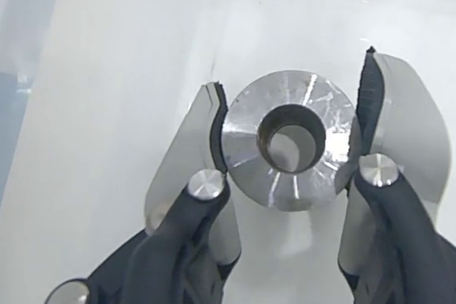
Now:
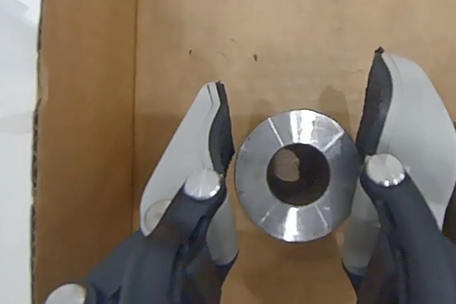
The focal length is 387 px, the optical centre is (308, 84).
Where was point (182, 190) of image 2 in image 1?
on the gripper
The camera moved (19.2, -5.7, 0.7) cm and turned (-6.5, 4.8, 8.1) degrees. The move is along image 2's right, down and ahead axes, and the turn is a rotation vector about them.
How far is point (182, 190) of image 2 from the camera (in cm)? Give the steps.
Match in image 1: it moves with the camera, so can't triangulate
Estimated depth ≈ 8.8 cm
